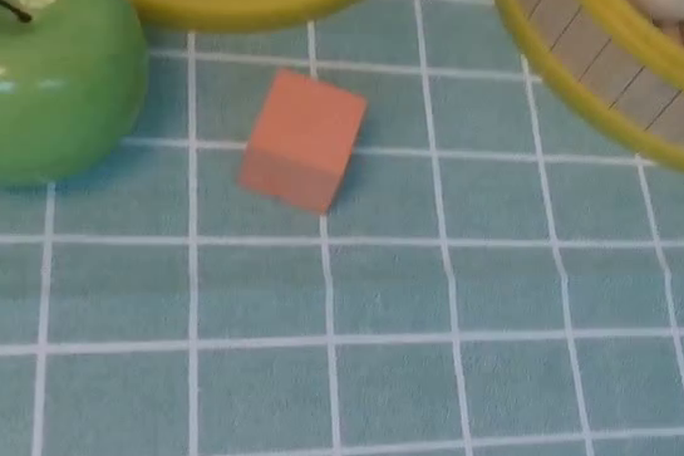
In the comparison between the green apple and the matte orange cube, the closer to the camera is the green apple.
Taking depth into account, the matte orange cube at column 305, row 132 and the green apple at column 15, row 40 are 102 mm apart.
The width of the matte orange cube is 35 mm.
